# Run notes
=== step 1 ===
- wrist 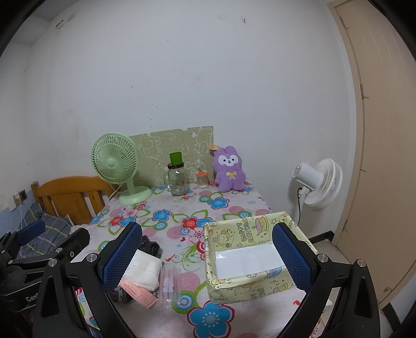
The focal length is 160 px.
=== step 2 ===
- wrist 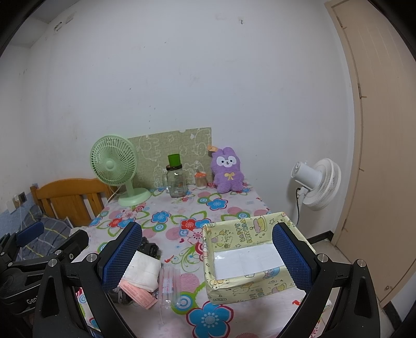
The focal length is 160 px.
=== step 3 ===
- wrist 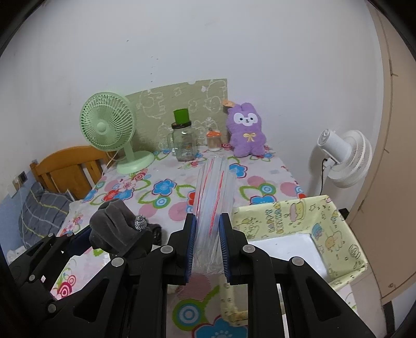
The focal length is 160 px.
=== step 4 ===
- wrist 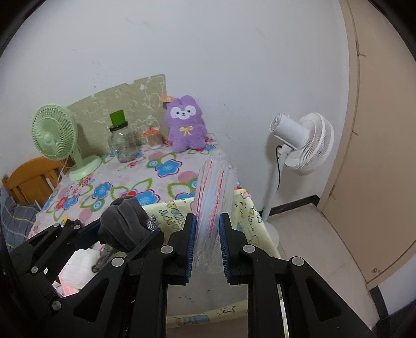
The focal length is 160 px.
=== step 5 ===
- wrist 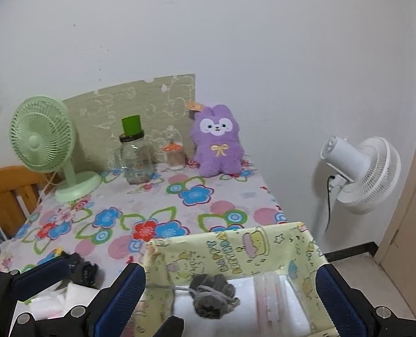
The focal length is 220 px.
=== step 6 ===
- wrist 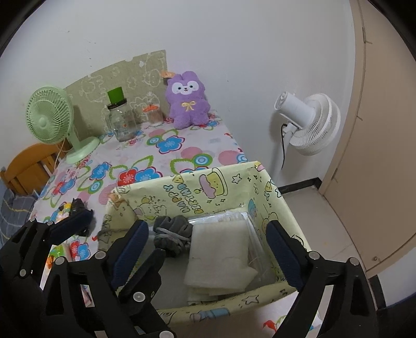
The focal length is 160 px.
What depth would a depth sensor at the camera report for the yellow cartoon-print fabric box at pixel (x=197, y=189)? 19.9 centimeters
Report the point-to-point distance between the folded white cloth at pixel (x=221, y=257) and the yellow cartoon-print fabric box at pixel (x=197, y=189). 8.7 centimeters
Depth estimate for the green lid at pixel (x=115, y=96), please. 39.8 centimeters
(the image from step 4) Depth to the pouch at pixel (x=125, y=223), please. 11.1 centimeters
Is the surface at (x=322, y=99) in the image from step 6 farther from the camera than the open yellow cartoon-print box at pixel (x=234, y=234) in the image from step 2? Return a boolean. True
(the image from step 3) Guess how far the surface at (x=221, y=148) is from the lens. 64.9 centimeters
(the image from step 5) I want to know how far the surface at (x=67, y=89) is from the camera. 59.6 centimeters
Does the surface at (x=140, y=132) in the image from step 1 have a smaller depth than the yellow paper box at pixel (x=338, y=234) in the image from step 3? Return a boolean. False
